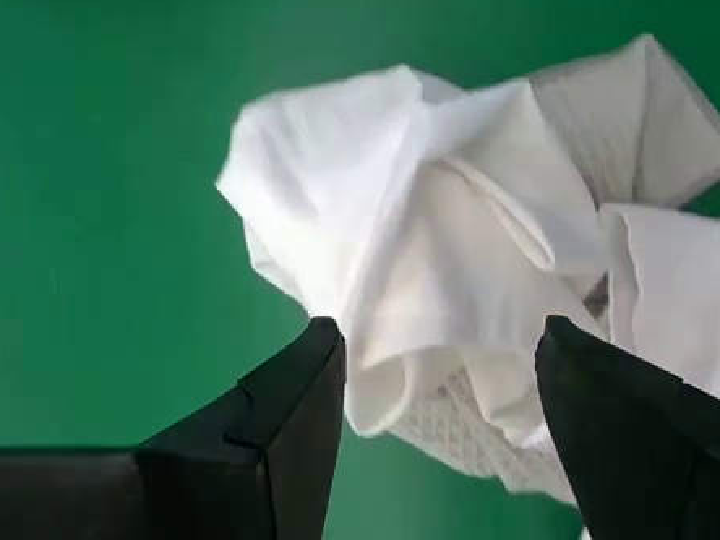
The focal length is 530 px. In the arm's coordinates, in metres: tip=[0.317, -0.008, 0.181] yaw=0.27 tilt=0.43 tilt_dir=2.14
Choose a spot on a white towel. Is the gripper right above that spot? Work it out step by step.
White towel: at (435, 248)
Going straight down, the gripper lands at: (450, 318)
Error right in the picture ≈ -0.005 m
Error up in the picture ≈ 0.025 m
Picture right, in the arm's axes = (cos(yaw), sin(yaw)) = (cos(0.27), sin(0.27)) = (0.964, 0.267)
Picture up, in the arm's axes = (-sin(yaw), cos(yaw)) = (-0.267, 0.964)
Move = error right × picture right + error up × picture up = -0.005 × (0.964, 0.267) + 0.025 × (-0.267, 0.964) = (-0.011, 0.023) m
Goal = tip + move = (0.317, -0.008) + (-0.011, 0.023) = (0.306, 0.015) m
Length of the move = √((-0.011)² + 0.023²) = 0.025 m
Lined up (within 0.02 m)? 0.025 ≥ 0.02, so no
